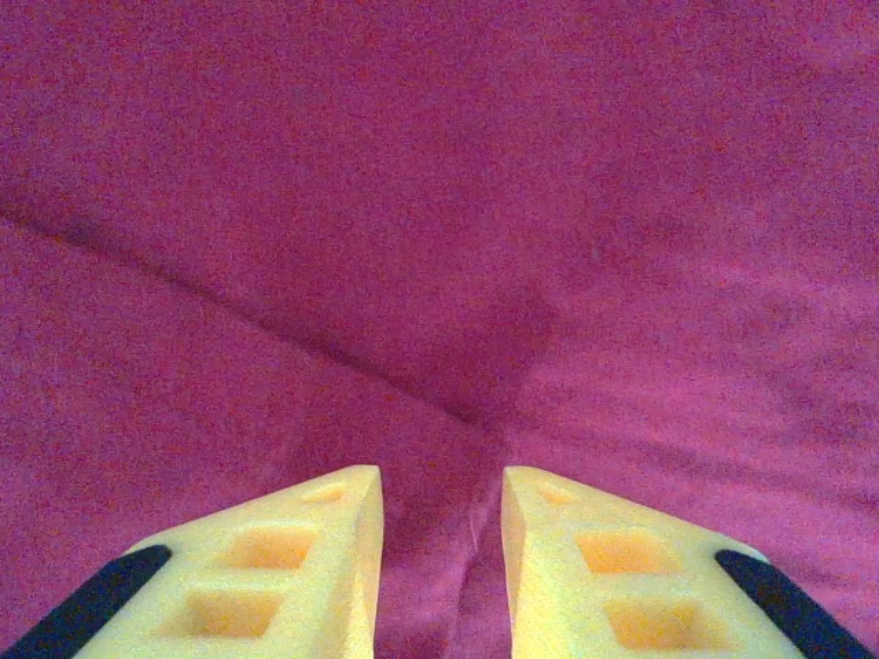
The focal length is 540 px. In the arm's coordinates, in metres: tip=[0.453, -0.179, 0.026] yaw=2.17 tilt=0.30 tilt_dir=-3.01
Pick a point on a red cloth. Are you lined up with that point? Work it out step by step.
Red cloth: pixel (444, 243)
Where the gripper would land: (436, 468)
Error right in the picture: about 0.001 m
Error up in the picture: about 0.043 m
Picture right, in the arm's axes = (cos(yaw), sin(yaw)) = (cos(2.17), sin(2.17)) = (-0.564, 0.826)
Picture up, in the arm's axes = (-sin(yaw), cos(yaw)) = (-0.826, -0.564)
Move = error right * picture right + error up * picture up = 0.001 * (-0.564, 0.826) + 0.043 * (-0.826, -0.564) = (-0.036, -0.023) m
New position = tip + move = (0.453, -0.179) + (-0.036, -0.023) = (0.417, -0.202) m
Distance to move = sqrt((-0.036)^2 + (-0.023)^2) = 0.043 m
Lined up (within 0.02 m)? 0.043 >= 0.02, so no
